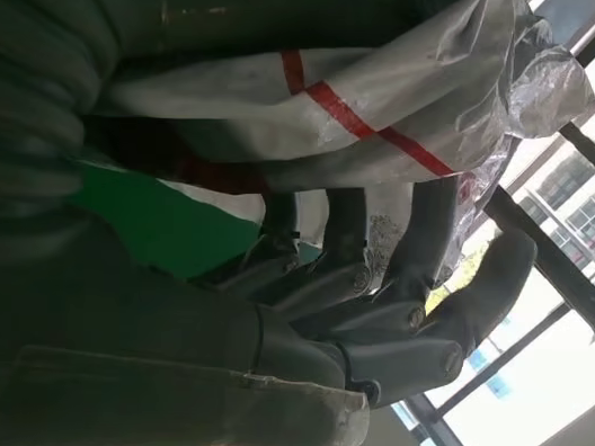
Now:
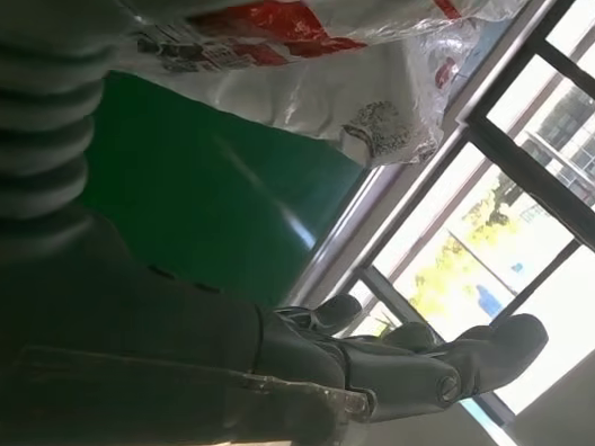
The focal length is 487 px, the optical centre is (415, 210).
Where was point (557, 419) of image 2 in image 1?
out of view
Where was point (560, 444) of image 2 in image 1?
out of view
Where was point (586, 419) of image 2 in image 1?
out of view
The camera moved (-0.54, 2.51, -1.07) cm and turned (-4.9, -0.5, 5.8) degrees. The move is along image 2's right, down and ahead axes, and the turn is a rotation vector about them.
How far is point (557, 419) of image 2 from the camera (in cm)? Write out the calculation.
Same point in image 1: out of view, so can't triangulate
Estimated depth ≈ 296.2 cm
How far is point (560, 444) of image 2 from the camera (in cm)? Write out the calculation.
Same point in image 1: out of view, so can't triangulate
Estimated depth ≈ 295.3 cm
